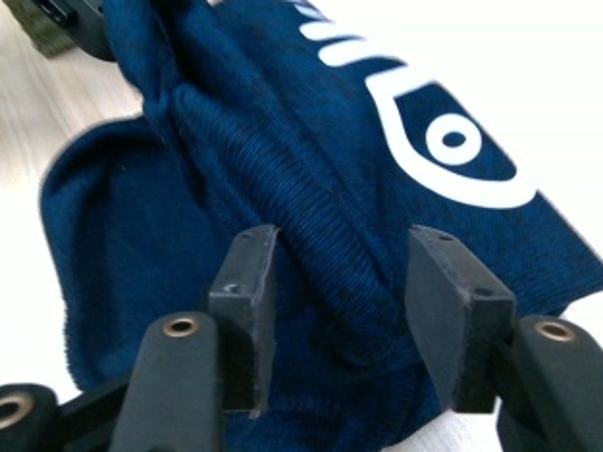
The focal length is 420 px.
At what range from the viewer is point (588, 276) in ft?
0.455

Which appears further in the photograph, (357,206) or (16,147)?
(16,147)

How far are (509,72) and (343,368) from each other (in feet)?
0.687

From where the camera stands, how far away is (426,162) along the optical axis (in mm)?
154

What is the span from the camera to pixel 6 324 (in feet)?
0.621

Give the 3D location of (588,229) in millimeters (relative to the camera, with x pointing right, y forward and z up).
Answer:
(126, 183, -2)

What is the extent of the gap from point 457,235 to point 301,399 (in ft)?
0.236

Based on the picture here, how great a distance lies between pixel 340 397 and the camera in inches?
4.55

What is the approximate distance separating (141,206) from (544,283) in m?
0.178

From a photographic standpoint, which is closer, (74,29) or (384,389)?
(384,389)

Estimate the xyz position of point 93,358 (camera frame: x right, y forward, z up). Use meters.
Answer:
(-0.085, 0.169, -0.054)

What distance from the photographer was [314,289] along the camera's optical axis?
115mm

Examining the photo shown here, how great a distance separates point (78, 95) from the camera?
278 mm

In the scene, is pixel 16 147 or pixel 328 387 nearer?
pixel 328 387

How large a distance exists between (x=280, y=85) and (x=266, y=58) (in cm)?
1.7

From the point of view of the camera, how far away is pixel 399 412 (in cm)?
11.8

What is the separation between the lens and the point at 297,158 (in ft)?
0.419

